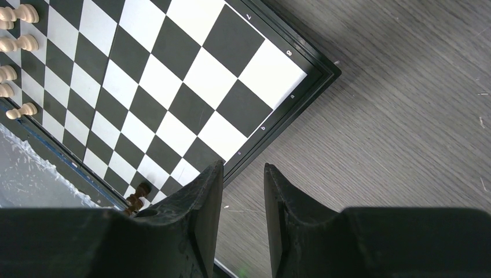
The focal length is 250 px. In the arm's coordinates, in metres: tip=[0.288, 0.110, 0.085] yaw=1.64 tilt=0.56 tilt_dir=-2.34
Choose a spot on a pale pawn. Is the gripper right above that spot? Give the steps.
Pale pawn: pixel (26, 43)
Going straight down, the gripper lands at: (270, 131)
Error right in the picture ≈ -0.260 m
Error up in the picture ≈ 0.053 m
Picture right, in the arm's axes = (cos(yaw), sin(yaw)) = (cos(1.64), sin(1.64)) = (-0.069, 0.998)
Picture up, in the arm's axes = (-sin(yaw), cos(yaw)) = (-0.998, -0.069)
Move = error right · picture right + error up · picture up = -0.260 · (-0.069, 0.998) + 0.053 · (-0.998, -0.069) = (-0.035, -0.263) m
Target = tip + move = (0.288, 0.110) + (-0.035, -0.263) = (0.253, -0.153) m
Distance to move = √((-0.035)² + (-0.263)²) = 0.265 m
Lined up (within 0.02 m)? 0.265 ≥ 0.02, so no
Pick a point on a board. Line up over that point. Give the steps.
Board: pixel (164, 82)
Going straight down, the gripper lands at: (270, 131)
Error right in the picture ≈ -0.095 m
Error up in the picture ≈ 0.029 m
Picture right, in the arm's axes = (cos(yaw), sin(yaw)) = (cos(1.64), sin(1.64)) = (-0.069, 0.998)
Picture up, in the arm's axes = (-sin(yaw), cos(yaw)) = (-0.998, -0.069)
Move = error right · picture right + error up · picture up = -0.095 · (-0.069, 0.998) + 0.029 · (-0.998, -0.069) = (-0.022, -0.097) m
Target = tip + move = (0.288, 0.110) + (-0.022, -0.097) = (0.266, 0.013) m
Distance to move = √((-0.022)² + (-0.097)²) = 0.099 m
Lined up already (within 0.02 m)? 0.099 ≥ 0.02, so no
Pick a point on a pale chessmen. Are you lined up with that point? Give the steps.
Pale chessmen: pixel (28, 109)
Going straight down, the gripper lands at: (270, 131)
Error right in the picture ≈ -0.315 m
Error up in the picture ≈ -0.028 m (measured parallel to the ground, though from here the point appears above the landing spot)
Picture right, in the arm's axes = (cos(yaw), sin(yaw)) = (cos(1.64), sin(1.64)) = (-0.069, 0.998)
Picture up, in the arm's axes = (-sin(yaw), cos(yaw)) = (-0.998, -0.069)
Move = error right · picture right + error up · picture up = -0.315 · (-0.069, 0.998) + (-0.028) · (-0.998, -0.069) = (0.050, -0.312) m
Target = tip + move = (0.288, 0.110) + (0.050, -0.312) = (0.338, -0.202) m
Distance to move = √(0.050² + (-0.312)²) = 0.316 m
Lined up (within 0.02 m)? 0.316 ≥ 0.02, so no
